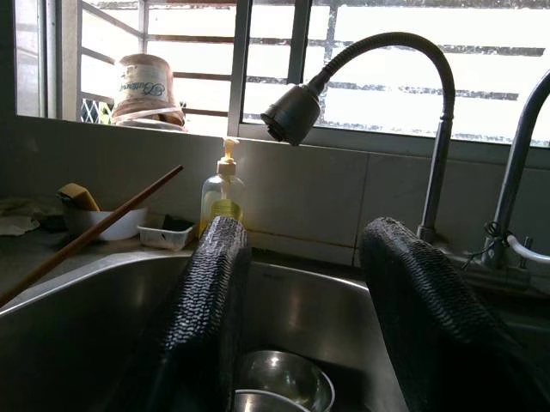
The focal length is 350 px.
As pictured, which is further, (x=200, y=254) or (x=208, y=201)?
(x=208, y=201)

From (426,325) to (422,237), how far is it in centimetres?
41.3

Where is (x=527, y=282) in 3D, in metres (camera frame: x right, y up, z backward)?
(0.302, -0.095, -0.417)

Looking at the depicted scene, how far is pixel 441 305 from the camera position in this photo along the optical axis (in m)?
0.063

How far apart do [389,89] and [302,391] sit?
51.3cm

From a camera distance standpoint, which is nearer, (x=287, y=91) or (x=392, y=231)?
(x=392, y=231)

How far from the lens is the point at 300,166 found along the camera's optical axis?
1.910 feet

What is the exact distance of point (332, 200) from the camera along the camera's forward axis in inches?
22.66

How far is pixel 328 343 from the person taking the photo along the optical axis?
0.518 metres

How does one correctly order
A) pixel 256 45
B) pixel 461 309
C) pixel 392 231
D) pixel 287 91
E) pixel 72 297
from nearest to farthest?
1. pixel 461 309
2. pixel 392 231
3. pixel 287 91
4. pixel 72 297
5. pixel 256 45

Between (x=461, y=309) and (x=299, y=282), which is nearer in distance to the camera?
(x=461, y=309)

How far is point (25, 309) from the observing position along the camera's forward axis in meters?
0.359

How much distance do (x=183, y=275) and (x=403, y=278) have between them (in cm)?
4.7

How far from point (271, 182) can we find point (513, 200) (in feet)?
1.126

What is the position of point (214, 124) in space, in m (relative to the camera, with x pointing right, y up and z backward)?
(-0.179, 0.233, -1.038)

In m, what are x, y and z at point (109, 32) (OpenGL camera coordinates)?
(-0.447, 0.465, -0.944)

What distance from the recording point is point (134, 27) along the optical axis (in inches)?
40.58

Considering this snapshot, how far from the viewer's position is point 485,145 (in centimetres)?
56.9

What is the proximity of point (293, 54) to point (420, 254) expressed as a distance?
0.619 m

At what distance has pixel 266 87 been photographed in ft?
2.224

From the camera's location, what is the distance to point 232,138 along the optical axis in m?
0.570

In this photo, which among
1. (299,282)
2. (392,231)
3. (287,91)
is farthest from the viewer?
(299,282)

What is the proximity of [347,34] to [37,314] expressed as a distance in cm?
62.6
